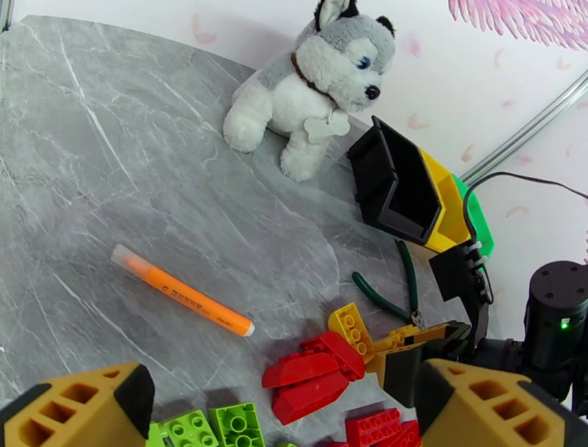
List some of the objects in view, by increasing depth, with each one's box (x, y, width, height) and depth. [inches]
- green toy block: [159, 410, 60, 37], 6.9 in
- green toy block: [209, 402, 56, 45], 7.7 in
- red toy block: [272, 371, 77, 55], 8.3 in
- orange highlighter: [111, 244, 144, 93], 8.9 in
- red toy block: [262, 352, 77, 36], 9.0 in
- red toy block: [345, 409, 56, 38], 10.1 in
- red toy block: [301, 332, 64, 50], 10.3 in
- husky plush toy: [223, 0, 172, 182], 10.4 in
- yellow toy block: [328, 303, 47, 61], 12.0 in
- black plastic bin: [347, 116, 94, 129], 20.4 in
- yellow plastic bin: [419, 149, 51, 104], 20.8 in
- green toy block: [452, 174, 43, 85], 23.4 in

